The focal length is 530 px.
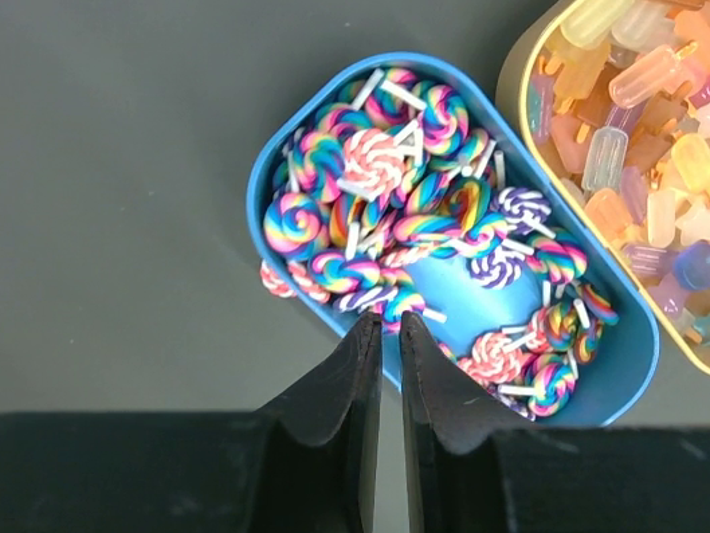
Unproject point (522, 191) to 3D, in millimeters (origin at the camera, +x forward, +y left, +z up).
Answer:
(208, -68, 30)

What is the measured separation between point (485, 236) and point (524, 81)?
0.220 feet

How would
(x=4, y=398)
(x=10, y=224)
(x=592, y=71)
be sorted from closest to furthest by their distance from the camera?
(x=592, y=71), (x=10, y=224), (x=4, y=398)

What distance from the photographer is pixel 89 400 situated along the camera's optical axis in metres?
0.265

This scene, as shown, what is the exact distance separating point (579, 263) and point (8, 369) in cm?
26.9

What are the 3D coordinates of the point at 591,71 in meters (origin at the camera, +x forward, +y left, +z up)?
(0.204, -0.095, 0.078)

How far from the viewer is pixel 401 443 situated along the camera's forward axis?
27.9 centimetres

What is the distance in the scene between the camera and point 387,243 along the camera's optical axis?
22.2cm

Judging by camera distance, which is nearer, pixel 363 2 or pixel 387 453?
pixel 363 2

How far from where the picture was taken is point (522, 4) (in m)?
0.215

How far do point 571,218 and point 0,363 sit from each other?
268 millimetres

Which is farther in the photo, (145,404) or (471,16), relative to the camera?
(145,404)

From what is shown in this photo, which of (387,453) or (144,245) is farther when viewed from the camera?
(387,453)

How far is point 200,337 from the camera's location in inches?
10.11

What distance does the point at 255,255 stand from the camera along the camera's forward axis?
0.804ft

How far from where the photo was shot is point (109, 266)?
245 mm

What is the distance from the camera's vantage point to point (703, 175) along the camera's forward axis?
226mm

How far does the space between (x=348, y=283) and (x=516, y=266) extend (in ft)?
0.281

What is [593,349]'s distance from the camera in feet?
0.812

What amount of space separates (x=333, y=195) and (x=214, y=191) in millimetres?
69

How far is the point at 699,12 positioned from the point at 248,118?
18.8 centimetres

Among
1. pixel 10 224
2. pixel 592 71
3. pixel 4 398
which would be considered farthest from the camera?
pixel 4 398

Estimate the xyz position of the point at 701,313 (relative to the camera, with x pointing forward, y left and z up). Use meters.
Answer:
(0.246, -0.170, -0.023)
